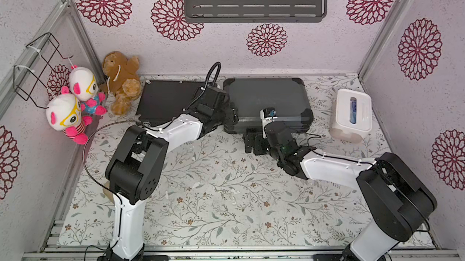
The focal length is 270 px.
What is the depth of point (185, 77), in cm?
124.4
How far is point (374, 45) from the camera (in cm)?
113.9
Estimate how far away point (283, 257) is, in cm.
78.8
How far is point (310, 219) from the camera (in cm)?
84.7
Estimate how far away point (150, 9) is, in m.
1.030
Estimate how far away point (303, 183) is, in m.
0.921
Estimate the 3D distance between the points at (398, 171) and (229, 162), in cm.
56.8
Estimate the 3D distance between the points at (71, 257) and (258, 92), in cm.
80.1
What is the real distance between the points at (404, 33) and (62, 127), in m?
1.230
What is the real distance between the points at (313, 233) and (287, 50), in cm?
72.6
